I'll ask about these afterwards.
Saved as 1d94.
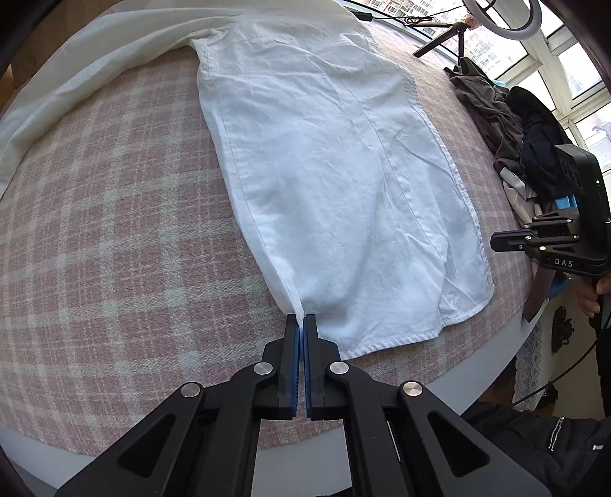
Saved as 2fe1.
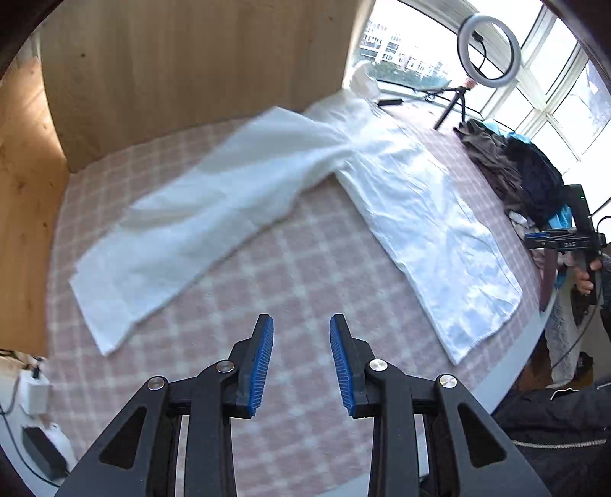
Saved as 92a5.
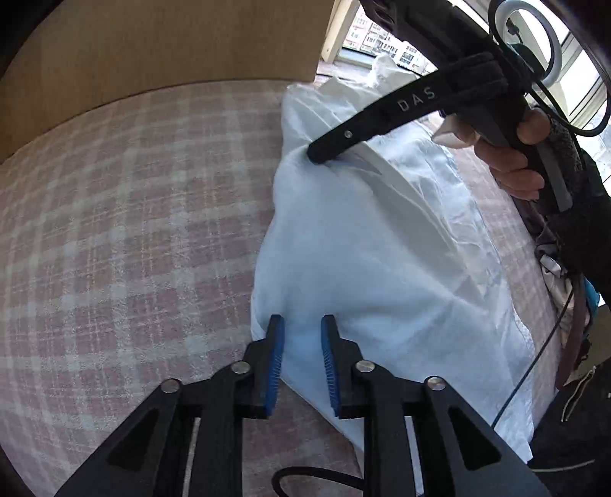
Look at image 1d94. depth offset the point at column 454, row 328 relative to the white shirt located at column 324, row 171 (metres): 0.029
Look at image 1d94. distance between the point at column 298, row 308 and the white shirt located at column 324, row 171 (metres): 0.093
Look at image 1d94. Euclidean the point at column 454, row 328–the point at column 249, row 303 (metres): 0.186
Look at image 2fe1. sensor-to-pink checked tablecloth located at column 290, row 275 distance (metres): 0.271
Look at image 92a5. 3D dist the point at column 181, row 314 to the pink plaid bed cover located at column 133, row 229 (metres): 0.070
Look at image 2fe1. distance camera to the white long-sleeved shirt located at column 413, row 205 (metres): 0.350
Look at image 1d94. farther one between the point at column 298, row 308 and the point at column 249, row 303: point at column 249, row 303
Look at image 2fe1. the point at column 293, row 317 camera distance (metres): 0.257
